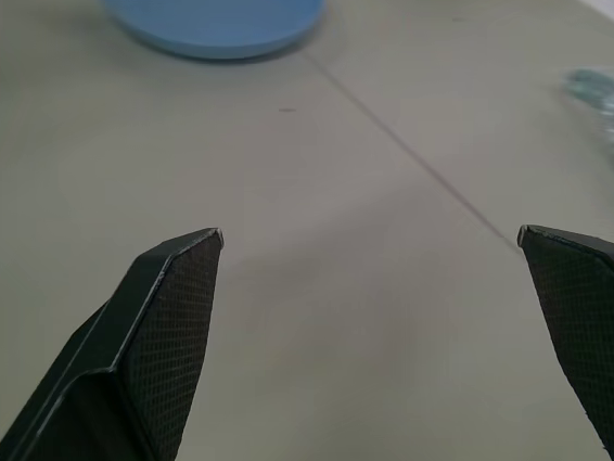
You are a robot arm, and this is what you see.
From where this photo was taken, how far away is the spot at pixel (585, 117) (inches)?
=> 15.0 inches
Answer this for the image: the spot at pixel (353, 95) closer to the camera than the spot at pixel (155, 393)?
=> no
What is the distance between the spot at pixel (162, 453) and the spot at pixel (585, 117), measured point to point (inches)?
=> 17.3 inches
